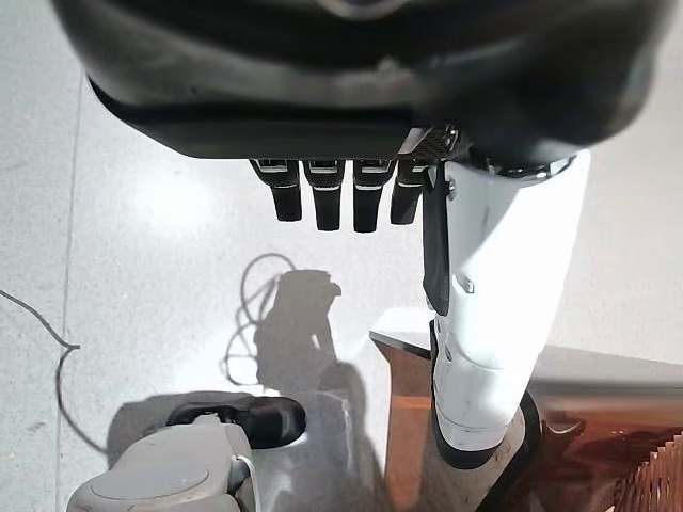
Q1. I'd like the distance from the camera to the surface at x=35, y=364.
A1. 46.0 cm

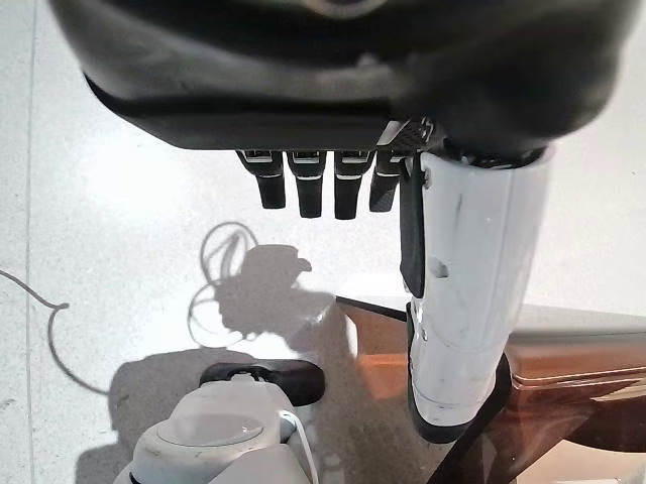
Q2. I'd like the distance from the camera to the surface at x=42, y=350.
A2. 43.6 cm

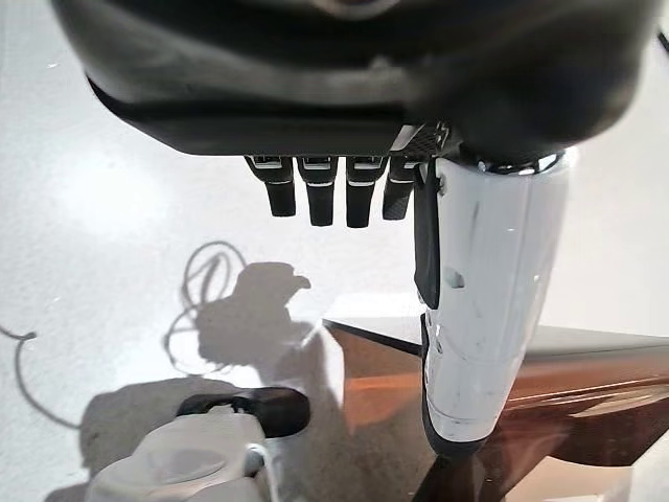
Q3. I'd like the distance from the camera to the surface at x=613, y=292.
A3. 75.5 cm

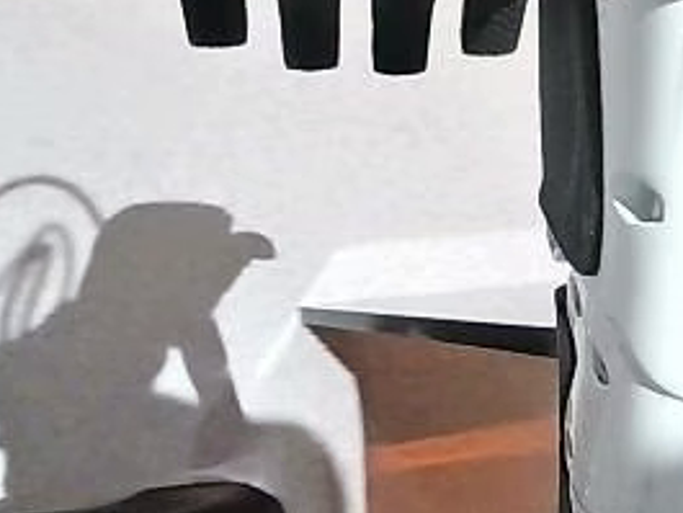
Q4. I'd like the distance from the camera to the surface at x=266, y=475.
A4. 56.3 cm

